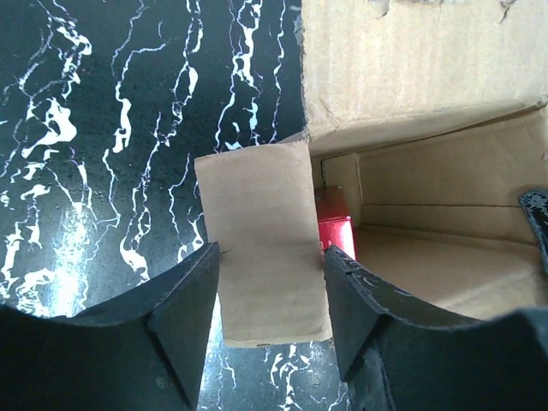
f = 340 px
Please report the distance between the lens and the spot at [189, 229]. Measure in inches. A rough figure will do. 13 inches
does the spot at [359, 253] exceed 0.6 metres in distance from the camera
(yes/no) no
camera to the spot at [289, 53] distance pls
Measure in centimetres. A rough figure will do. 37 centimetres
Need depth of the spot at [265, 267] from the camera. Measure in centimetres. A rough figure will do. 14 centimetres
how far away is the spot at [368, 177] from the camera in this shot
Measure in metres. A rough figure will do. 0.37 metres
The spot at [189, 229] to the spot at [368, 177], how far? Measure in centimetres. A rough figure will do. 20 centimetres
